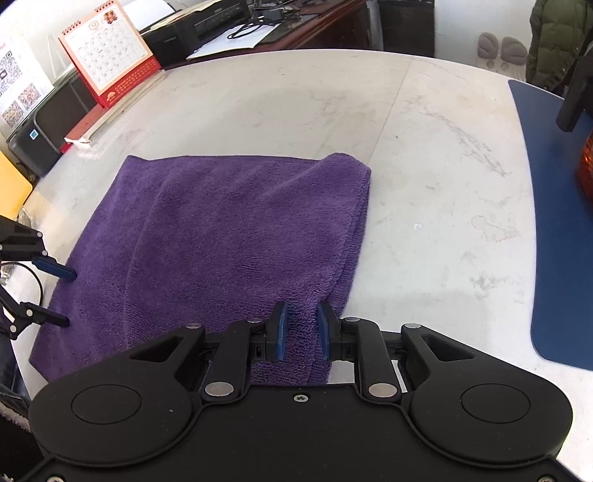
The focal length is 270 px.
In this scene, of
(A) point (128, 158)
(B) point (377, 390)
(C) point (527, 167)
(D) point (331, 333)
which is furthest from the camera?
(A) point (128, 158)

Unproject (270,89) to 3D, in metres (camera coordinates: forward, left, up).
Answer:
(0.352, 0.043, 0.219)

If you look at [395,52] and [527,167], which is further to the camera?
[395,52]

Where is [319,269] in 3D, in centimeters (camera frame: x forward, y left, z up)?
(18.4, -1.3, -1.7)

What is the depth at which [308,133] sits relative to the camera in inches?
10.86

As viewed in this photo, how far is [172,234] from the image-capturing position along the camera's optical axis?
0.23m

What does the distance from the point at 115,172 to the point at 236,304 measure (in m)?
0.32

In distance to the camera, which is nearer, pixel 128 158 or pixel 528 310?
pixel 528 310

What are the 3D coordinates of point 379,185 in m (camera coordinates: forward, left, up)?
(0.219, -0.065, 0.047)

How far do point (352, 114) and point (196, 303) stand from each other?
245 mm

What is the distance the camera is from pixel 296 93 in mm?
329

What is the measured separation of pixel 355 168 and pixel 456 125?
0.14 metres

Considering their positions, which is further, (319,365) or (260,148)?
(260,148)

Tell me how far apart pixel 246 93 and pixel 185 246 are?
0.26 metres

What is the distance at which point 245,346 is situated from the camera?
7.4cm

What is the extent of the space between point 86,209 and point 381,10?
160.2 centimetres

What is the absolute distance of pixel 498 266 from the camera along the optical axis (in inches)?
6.31

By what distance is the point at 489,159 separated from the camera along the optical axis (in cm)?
21.0

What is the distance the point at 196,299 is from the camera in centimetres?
19.3

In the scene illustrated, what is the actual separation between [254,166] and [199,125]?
156mm

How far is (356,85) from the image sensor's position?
314mm

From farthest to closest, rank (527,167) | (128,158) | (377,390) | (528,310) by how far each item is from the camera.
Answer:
(128,158), (527,167), (528,310), (377,390)

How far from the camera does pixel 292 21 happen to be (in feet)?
2.14
